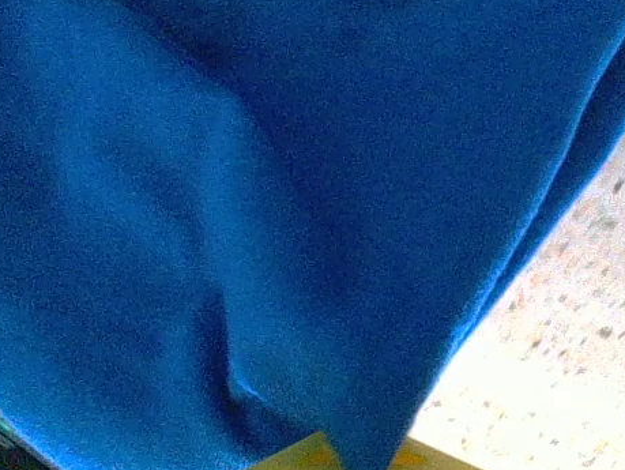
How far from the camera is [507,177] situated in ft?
0.522

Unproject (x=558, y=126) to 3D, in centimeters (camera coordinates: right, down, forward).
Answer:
(7.2, -3.2, 15.2)

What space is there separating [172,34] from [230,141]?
0.191 ft

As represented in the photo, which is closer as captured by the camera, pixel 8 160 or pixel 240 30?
pixel 240 30

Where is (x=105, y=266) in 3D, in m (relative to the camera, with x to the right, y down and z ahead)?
(-0.079, 0.012, 0.209)

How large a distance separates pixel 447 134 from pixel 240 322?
0.307 feet

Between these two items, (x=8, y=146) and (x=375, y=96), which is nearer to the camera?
(x=375, y=96)

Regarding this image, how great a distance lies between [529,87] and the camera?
0.513ft

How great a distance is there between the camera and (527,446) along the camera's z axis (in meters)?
0.189

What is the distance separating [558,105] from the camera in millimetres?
152

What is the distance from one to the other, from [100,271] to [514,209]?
0.499 feet

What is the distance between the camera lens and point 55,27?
0.716 ft

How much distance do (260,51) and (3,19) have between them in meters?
0.112

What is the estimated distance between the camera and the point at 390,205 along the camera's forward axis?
17.4cm

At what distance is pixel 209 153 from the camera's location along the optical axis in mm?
194

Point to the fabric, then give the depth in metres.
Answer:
[360,452], 0.078 metres

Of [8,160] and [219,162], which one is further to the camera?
[8,160]

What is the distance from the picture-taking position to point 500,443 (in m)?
0.195

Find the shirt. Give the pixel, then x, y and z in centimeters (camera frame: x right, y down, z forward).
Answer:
(258, 173), at (-1.9, -2.1, 18.8)
